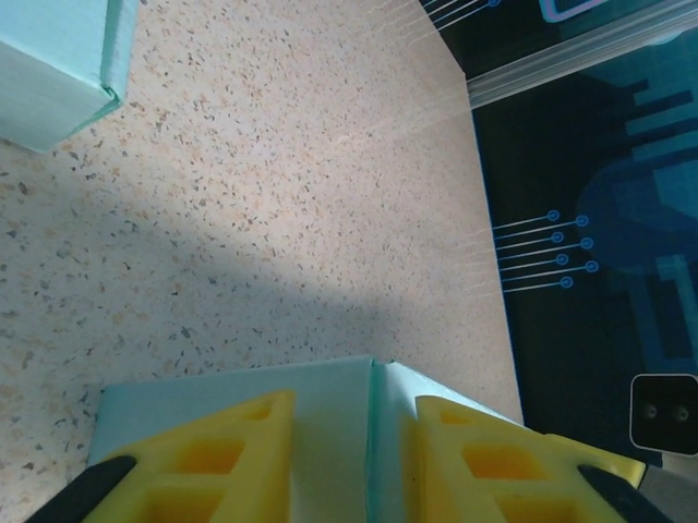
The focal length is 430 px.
Question: Do I correct left or right to get aligned with the box @ column 55, row 65? Reply in plain English.
Answer: The box @ column 55, row 65 is positioned to the gripper's left.

Question: Check the wrist cam and decide if the hand goes up or down to aim at the box @ column 55, row 65. Reply in plain English.
Answer: In the camera picture, the vertical way to aim at the box @ column 55, row 65 is up.

Question: Along the approach axis, how far is the box @ column 55, row 65 ahead of the jaws (inches)? Reply in plain English.
Answer: Along the tool axis, the box @ column 55, row 65 sits beyond the tool tip by 1.7 inches.

